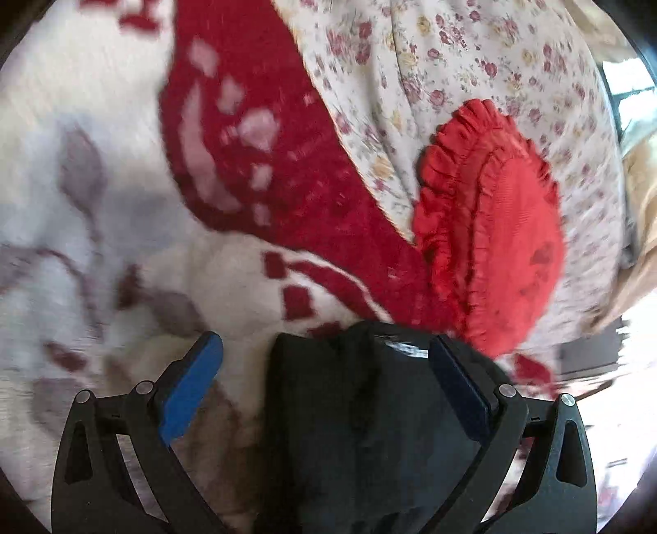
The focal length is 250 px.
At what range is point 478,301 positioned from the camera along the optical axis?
252mm

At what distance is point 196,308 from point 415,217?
238 millimetres

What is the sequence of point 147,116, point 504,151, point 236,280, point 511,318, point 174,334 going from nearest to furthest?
point 147,116 < point 174,334 < point 236,280 < point 504,151 < point 511,318

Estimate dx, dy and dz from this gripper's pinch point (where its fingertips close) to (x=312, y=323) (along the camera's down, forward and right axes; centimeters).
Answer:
(-0.6, 0.0, -0.6)

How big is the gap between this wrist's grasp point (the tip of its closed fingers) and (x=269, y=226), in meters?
0.066

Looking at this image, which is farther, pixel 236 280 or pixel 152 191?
pixel 236 280

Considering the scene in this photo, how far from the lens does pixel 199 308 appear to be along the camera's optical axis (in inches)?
3.92

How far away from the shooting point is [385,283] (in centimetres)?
18.5

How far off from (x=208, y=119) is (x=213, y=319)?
92 mm

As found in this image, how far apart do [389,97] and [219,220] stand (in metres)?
0.245

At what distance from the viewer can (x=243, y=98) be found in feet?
0.341

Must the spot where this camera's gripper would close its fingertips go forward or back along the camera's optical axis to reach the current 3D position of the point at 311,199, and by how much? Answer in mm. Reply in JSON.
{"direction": "forward", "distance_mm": 30}

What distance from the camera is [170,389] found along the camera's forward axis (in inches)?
2.47

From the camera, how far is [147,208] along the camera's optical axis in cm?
8.6

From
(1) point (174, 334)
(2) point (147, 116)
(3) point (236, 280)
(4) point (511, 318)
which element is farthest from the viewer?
(4) point (511, 318)

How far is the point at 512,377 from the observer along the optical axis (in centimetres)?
57.6

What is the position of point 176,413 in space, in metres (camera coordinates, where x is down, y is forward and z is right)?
(0.046, 0.061, -0.048)

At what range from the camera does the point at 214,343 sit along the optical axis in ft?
0.300

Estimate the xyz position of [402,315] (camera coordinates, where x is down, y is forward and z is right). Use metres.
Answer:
(0.035, 0.184, 0.059)

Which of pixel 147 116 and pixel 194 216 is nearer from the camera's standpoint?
pixel 147 116

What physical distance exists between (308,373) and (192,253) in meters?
0.075

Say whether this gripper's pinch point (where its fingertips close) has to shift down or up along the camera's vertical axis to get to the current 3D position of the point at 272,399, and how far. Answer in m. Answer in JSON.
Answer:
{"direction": "down", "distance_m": 0.021}

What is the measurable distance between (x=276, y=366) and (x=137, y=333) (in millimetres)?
63

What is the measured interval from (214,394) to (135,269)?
2.48 inches

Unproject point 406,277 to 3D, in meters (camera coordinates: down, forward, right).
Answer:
(0.007, 0.203, 0.067)

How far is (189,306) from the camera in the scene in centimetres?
9.8
